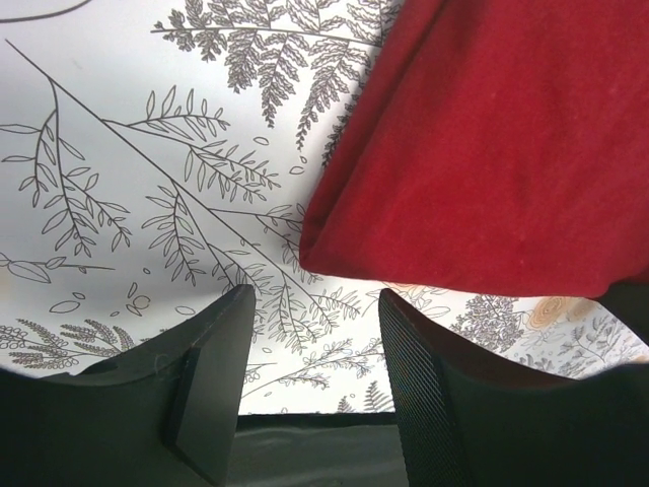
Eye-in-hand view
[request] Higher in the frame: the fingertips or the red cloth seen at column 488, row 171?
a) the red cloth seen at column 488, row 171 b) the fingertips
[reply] a)
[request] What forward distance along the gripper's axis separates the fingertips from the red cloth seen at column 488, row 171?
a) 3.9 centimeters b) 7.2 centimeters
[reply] a)
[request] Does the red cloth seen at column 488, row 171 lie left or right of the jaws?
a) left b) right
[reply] b)
